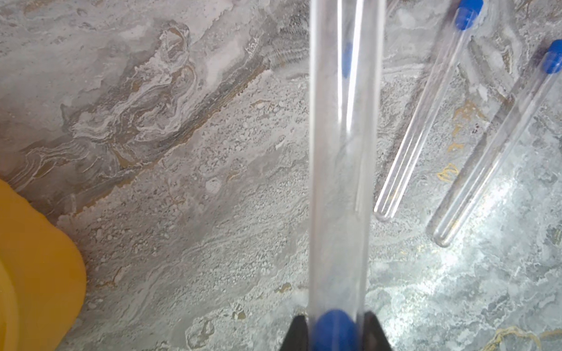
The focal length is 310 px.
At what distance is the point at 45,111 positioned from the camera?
247 mm

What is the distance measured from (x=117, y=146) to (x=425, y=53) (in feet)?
0.741

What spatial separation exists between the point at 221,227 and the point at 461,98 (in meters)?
0.191

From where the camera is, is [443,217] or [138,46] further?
[138,46]

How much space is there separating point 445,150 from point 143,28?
0.230 meters

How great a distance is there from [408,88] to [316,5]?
0.282ft

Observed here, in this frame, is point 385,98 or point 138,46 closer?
point 385,98

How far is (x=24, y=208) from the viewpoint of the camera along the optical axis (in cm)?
23.2

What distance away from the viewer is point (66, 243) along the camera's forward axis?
23.4cm

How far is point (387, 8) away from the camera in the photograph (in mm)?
210

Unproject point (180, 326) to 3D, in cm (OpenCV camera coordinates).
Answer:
(-6.5, 9.5, 23.8)

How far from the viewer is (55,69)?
245mm

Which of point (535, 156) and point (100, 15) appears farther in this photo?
point (100, 15)

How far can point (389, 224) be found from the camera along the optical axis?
21.6cm

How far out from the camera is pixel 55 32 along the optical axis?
24.5cm

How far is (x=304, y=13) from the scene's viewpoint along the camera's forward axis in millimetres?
220

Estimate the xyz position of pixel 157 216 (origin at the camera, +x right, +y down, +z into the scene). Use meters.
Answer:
(-0.082, 0.025, 0.238)
